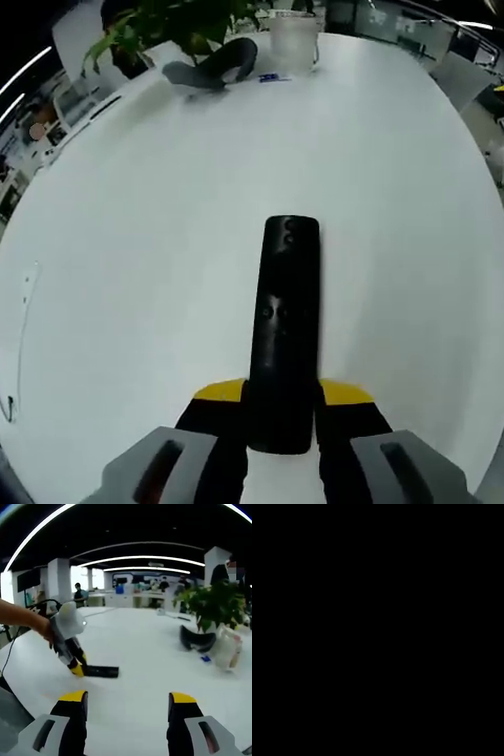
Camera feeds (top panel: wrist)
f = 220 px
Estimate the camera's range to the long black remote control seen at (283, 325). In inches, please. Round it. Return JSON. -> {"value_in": 4}
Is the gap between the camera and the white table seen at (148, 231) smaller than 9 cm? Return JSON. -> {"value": false}
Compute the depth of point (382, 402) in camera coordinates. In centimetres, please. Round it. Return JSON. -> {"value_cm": 10}
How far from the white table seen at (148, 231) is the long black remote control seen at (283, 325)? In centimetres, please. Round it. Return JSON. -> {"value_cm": 15}
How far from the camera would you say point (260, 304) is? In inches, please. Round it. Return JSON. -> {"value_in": 5}
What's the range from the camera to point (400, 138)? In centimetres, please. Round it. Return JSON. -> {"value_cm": 20}
